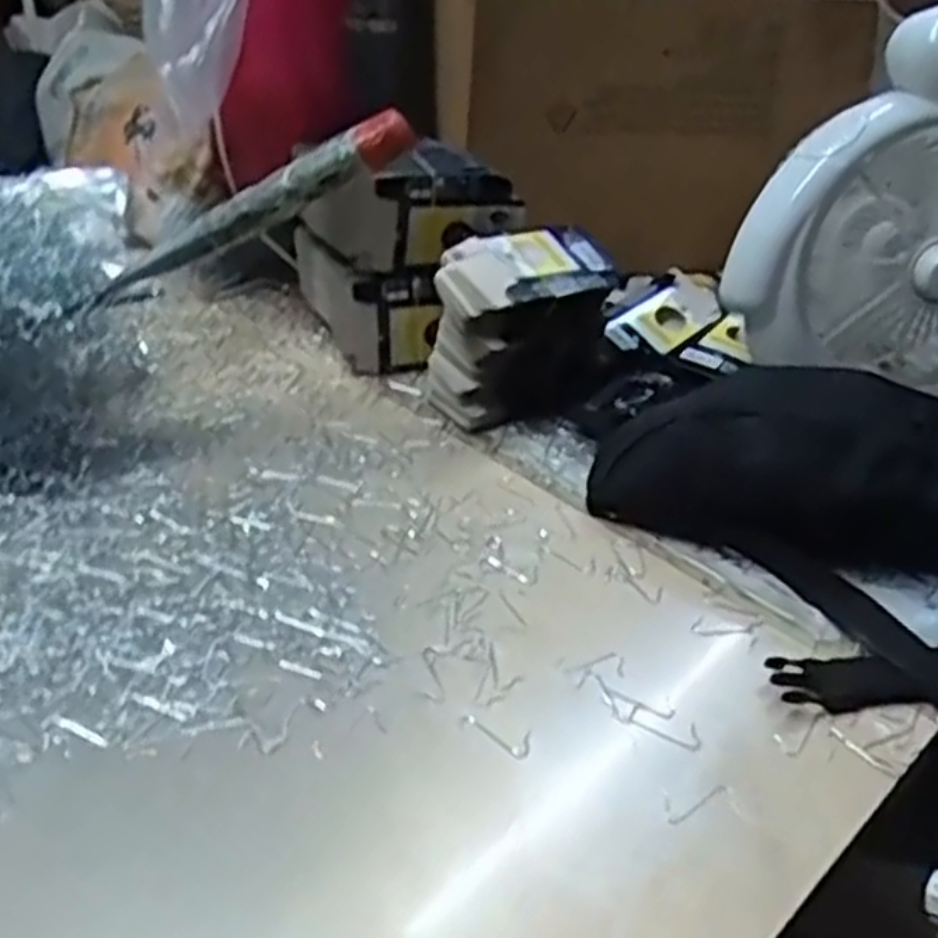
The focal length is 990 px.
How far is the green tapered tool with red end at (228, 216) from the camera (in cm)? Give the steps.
Edge pixels: (69, 313), (409, 127)
Physical span: about 22.4 cm
Span in the image = sqrt((409 - 69)^2 + (313 - 127)^2) = 388 px
Depth = focal length * physical span / span in the image = 990 * 22.4 / 388 = 57.2 cm
